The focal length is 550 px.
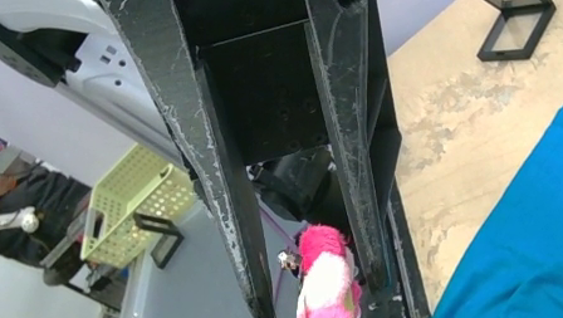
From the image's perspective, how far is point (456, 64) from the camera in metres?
0.663

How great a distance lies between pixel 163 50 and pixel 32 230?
1772mm

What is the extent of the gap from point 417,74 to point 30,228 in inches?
55.90

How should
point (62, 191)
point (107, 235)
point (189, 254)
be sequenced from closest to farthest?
point (189, 254) → point (107, 235) → point (62, 191)

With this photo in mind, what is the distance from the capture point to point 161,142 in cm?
98.6

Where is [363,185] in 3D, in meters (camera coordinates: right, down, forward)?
(0.022, 0.007, 0.144)

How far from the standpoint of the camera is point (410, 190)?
60.2 centimetres

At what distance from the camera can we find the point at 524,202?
1.532ft

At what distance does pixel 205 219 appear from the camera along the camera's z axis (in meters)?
0.957

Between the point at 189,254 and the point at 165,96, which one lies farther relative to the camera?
the point at 189,254

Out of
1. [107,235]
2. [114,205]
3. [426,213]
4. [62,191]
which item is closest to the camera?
[426,213]

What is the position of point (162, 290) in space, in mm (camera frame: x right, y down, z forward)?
(-200, 225, 933)

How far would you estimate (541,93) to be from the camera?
0.527 meters

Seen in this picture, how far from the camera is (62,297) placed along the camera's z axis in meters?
3.075

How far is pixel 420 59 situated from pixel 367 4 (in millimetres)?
588

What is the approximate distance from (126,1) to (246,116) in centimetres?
5.9

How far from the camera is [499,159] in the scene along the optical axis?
1.717 ft

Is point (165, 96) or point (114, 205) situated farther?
point (114, 205)

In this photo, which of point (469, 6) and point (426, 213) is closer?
point (426, 213)

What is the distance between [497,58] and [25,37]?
1.539 feet

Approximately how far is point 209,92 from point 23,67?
0.404 meters

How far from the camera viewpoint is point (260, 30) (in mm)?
184

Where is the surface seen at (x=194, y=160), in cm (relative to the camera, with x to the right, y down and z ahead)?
(-2.4, 0.1, 15.4)
